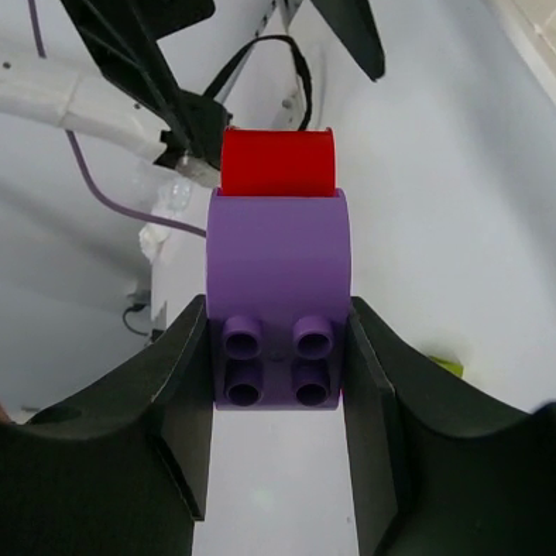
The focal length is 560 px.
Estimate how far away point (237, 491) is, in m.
0.61
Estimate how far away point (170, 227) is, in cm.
108.9
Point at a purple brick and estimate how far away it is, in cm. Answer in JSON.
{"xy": [277, 250], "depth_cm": 12.0}
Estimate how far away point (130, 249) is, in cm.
137.7
